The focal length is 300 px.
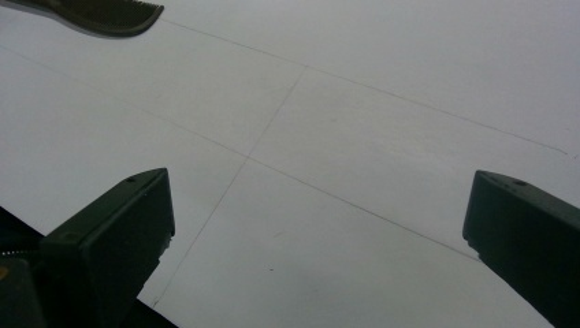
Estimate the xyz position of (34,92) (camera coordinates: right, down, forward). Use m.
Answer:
(-0.220, -0.062, 0.255)

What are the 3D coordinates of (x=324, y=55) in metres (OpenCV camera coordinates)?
(0.029, -0.090, 0.246)

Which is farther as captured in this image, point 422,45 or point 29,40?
point 29,40

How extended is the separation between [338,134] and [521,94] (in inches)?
5.42

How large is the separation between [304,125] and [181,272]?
0.127 m

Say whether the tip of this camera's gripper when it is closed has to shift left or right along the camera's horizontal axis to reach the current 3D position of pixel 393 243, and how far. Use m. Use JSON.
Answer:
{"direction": "right", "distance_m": 0.053}

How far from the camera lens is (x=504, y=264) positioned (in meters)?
0.077

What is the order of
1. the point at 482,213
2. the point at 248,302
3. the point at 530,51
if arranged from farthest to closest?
the point at 530,51 → the point at 248,302 → the point at 482,213

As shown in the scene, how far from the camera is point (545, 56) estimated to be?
0.228 metres

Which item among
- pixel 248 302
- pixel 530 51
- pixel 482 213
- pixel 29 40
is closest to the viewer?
pixel 482 213

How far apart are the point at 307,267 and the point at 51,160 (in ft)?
0.674

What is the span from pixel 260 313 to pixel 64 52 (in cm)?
28.9

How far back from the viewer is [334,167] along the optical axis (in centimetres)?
20.2

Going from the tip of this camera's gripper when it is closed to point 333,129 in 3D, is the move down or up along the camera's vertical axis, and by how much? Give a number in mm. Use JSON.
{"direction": "up", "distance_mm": 31}

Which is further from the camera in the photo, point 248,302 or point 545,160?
point 545,160

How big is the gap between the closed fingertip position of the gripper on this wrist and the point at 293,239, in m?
0.081

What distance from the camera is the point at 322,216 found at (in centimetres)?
18.8

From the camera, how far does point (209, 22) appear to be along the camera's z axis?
0.275m

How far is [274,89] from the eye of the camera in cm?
23.5

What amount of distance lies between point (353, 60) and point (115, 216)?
0.220 meters

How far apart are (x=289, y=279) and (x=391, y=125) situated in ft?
0.415

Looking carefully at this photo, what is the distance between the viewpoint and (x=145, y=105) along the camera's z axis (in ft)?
0.781

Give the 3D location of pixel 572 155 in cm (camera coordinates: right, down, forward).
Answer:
(18.4, -0.6, 19.2)

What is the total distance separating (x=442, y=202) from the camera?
0.607 feet

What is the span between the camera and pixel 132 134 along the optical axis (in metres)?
0.227

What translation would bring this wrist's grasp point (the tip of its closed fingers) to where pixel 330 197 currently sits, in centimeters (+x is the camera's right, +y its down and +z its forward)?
(1.8, 1.5, 8.0)

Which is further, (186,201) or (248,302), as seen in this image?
(186,201)
